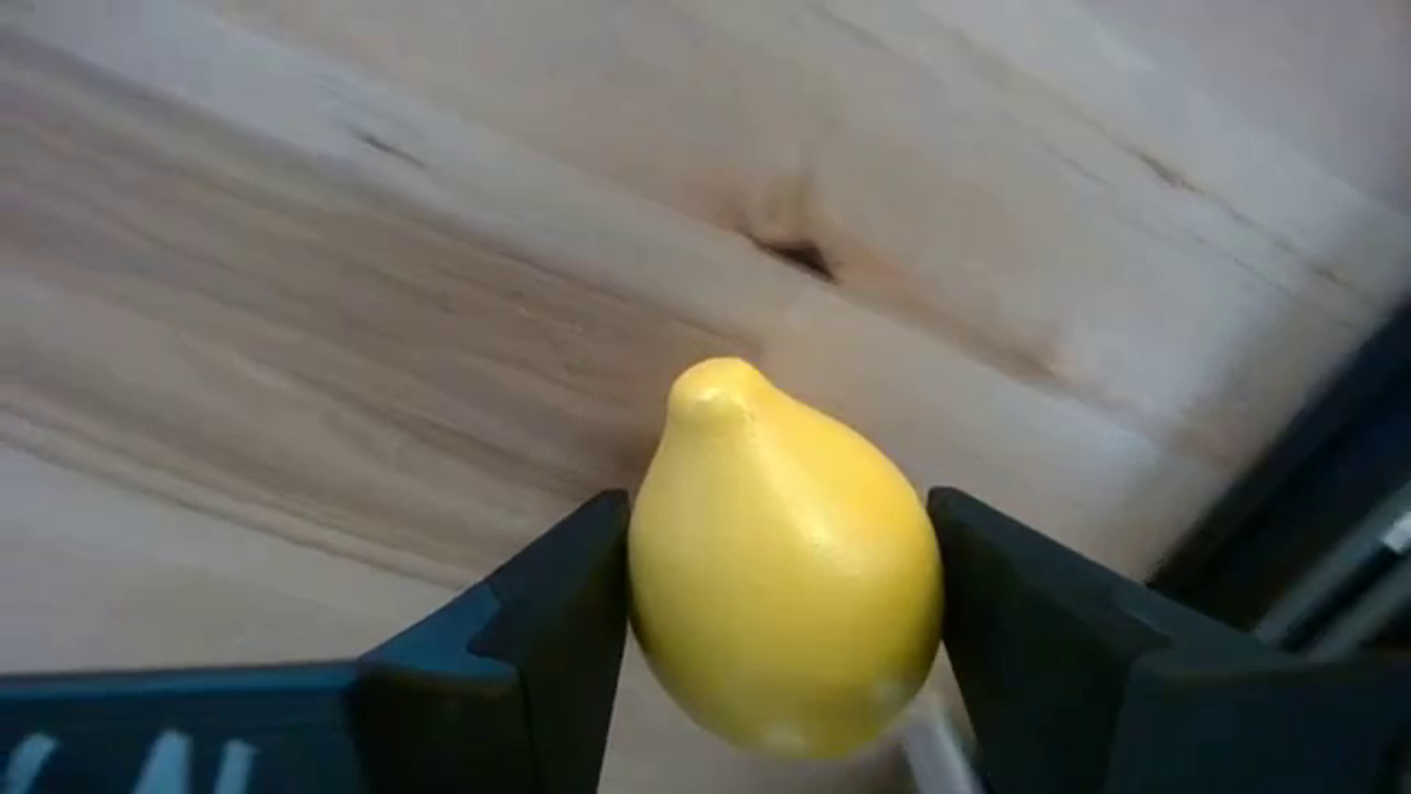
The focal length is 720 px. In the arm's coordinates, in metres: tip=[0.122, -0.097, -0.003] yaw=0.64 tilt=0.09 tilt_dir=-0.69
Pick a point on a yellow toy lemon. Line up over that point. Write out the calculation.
Yellow toy lemon: at (781, 539)
Spot straight below the gripper: (780, 521)
Offset right in the picture ≈ -0.003 m
Offset up in the picture ≈ 0.012 m (measured in the arm's xy plane; from this camera angle, the point appears below the landing spot)
Picture right, in the arm's axes = (cos(yaw), sin(yaw)) = (cos(0.64), sin(0.64)) = (0.802, 0.597)
Picture up, in the arm's axes = (-sin(yaw), cos(yaw)) = (-0.597, 0.802)
Move = offset right × picture right + offset up × picture up = -0.003 × (0.802, 0.597) + 0.012 × (-0.597, 0.802) = (-0.010, 0.008) m
New position = tip + move = (0.122, -0.097) + (-0.010, 0.008) = (0.112, -0.089) m
Length of the move = √((-0.010)² + 0.008²) = 0.013 m
Already lined up (within 0.02 m)? 0.013 < 0.02, so yes
